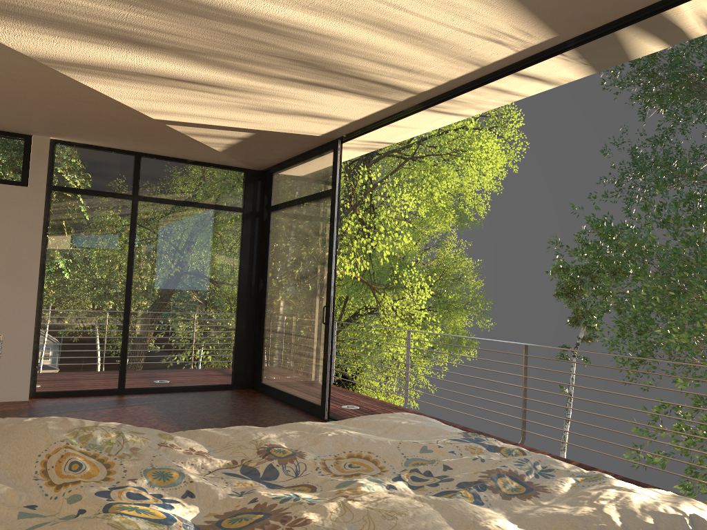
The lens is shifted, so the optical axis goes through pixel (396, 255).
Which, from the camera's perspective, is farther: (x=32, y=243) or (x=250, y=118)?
(x=32, y=243)

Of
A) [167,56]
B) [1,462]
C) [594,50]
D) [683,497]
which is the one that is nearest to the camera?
[1,462]

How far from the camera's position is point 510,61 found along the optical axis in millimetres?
3534

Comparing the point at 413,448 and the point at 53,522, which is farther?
the point at 413,448

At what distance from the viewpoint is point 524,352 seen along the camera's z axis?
4793 mm

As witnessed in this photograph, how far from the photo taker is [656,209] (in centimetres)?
965

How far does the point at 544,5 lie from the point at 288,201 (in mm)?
4090

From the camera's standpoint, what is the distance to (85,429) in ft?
5.38

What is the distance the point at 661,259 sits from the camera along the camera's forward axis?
8.86 metres

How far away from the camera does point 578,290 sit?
2379cm

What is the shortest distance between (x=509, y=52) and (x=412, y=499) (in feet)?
8.59

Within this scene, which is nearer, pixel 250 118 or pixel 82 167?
pixel 250 118

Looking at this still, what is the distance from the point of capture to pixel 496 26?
2.92m

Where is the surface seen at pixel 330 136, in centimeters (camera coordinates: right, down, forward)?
(-58, -105, 534)

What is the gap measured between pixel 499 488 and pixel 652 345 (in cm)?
962

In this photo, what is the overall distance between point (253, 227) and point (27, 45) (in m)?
4.36

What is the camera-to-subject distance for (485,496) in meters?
1.60

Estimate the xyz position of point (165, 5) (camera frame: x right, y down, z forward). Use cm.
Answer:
(-89, -97, 235)

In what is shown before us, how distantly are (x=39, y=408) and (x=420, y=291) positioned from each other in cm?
704

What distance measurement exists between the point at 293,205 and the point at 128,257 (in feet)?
5.81

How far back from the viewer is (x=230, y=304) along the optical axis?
22.3 ft

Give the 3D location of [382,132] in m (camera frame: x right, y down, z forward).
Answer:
(-0.12, -1.09, 5.40)

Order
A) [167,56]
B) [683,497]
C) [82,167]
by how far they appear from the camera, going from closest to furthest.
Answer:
[683,497] < [167,56] < [82,167]
